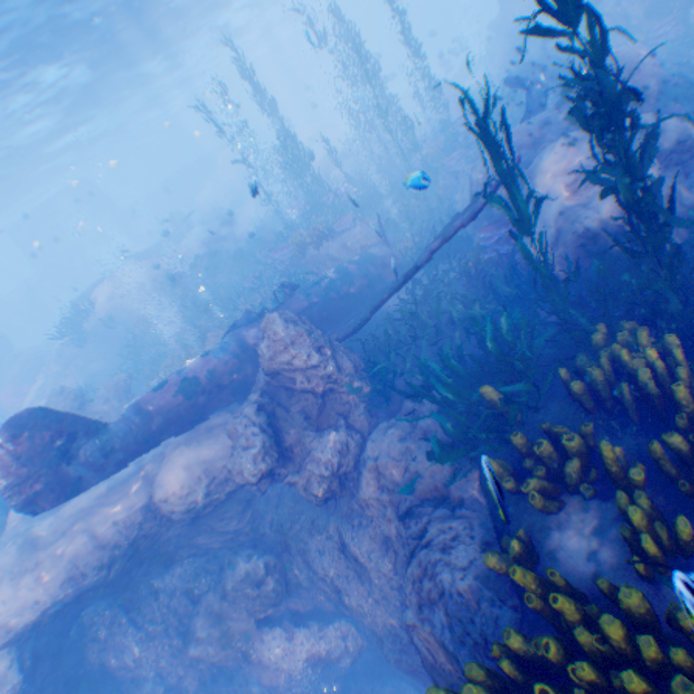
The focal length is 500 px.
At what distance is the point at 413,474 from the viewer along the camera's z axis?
7767 mm

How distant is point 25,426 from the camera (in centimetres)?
894

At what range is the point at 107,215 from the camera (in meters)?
48.4

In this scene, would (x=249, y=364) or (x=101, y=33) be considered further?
(x=101, y=33)

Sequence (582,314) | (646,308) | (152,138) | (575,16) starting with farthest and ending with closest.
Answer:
1. (152,138)
2. (582,314)
3. (646,308)
4. (575,16)

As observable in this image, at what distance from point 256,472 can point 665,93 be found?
14255mm

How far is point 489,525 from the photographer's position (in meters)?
6.18

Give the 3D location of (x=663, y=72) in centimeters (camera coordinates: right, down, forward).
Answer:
(937, -818, 1496)

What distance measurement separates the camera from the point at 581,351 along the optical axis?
6974 millimetres

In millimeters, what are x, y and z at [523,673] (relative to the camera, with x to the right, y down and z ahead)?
(1399, 2593, 4069)

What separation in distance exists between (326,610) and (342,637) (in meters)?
1.02

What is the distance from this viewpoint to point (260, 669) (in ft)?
37.6

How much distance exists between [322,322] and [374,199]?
34.4 feet

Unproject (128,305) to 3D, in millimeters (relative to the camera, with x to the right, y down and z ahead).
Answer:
(-11083, -2127, 24603)

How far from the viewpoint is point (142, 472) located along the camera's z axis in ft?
36.8

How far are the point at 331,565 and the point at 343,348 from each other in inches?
168

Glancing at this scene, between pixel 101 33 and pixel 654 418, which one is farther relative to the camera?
pixel 101 33

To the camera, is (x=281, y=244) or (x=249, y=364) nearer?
(x=249, y=364)

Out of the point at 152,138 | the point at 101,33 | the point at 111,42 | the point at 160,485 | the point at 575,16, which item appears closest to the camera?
the point at 575,16

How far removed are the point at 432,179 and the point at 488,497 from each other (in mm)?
16508

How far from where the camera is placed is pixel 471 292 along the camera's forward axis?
10.7 meters

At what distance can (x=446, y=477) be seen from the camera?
7217 millimetres

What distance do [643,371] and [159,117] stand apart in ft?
203
